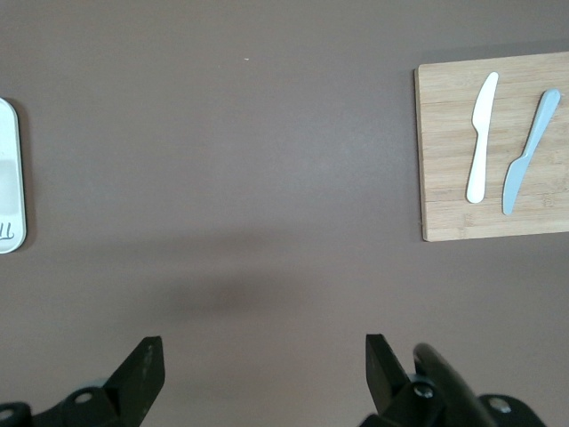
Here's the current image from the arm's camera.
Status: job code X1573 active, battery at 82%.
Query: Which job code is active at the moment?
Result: The active job code is X1573.
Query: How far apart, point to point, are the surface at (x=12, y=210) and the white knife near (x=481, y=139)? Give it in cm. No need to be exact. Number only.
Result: 66
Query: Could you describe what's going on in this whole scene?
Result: A wooden board with a white knife and a light blue knife sits on a plain grey-brown surface at the right. Part of a white object with rounded corners shows at the left edge. Two black gripper fingers reach in from the bottom.
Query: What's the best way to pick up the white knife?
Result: Gently, by its handle
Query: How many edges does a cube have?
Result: Twelve edges
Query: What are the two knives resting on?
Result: They are lying on a light wooden board.
